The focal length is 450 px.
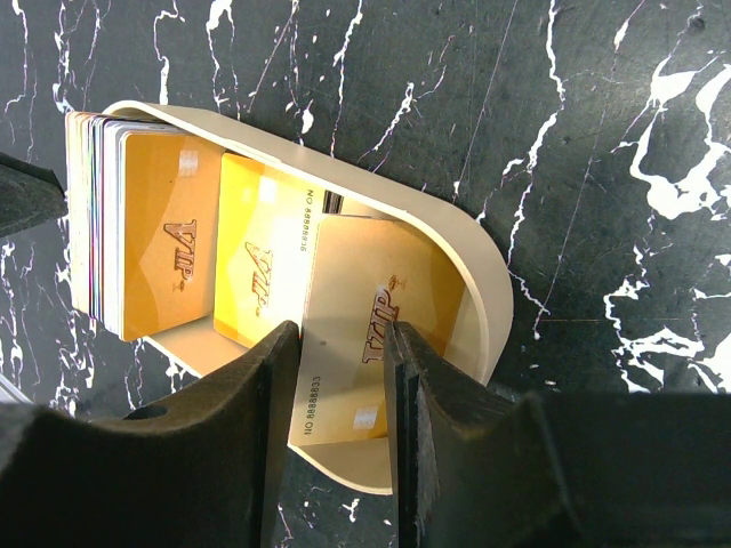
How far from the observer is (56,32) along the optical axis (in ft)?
0.843

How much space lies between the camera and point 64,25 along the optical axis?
0.252 meters

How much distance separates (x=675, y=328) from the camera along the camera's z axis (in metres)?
0.134

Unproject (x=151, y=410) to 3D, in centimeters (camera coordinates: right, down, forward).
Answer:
(-3.6, 2.2, 7.4)

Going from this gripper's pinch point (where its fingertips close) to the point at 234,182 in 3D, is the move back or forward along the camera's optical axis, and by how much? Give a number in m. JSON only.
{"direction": "forward", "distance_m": 0.037}

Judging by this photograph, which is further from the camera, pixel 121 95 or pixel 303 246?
pixel 121 95

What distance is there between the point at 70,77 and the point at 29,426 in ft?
0.990

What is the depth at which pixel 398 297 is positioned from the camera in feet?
0.458

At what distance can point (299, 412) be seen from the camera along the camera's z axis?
0.145 m

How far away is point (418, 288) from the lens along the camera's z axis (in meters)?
0.143

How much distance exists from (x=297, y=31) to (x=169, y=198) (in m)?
0.083

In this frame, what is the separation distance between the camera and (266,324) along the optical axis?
196 millimetres

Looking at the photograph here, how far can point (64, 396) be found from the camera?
0.368 meters

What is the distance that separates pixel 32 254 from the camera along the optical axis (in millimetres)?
338

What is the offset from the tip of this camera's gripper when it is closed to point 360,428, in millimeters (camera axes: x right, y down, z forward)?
(6, 36, 8)

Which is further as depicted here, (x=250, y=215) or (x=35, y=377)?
(x=35, y=377)

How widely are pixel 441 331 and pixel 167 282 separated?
0.115 metres

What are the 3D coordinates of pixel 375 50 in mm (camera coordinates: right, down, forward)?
(3, -83, 162)

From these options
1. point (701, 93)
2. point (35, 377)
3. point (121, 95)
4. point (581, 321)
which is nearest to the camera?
point (701, 93)

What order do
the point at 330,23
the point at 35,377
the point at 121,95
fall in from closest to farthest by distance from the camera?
the point at 330,23, the point at 121,95, the point at 35,377

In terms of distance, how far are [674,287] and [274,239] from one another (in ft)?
0.457

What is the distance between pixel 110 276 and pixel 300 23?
124 mm

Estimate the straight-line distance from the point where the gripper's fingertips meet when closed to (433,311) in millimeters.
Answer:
31

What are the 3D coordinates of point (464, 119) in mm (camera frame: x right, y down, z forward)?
(33, -54, 152)

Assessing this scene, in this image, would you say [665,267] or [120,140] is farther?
[120,140]

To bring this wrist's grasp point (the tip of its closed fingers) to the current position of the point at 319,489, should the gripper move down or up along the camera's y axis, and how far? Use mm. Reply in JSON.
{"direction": "down", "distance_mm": 93}
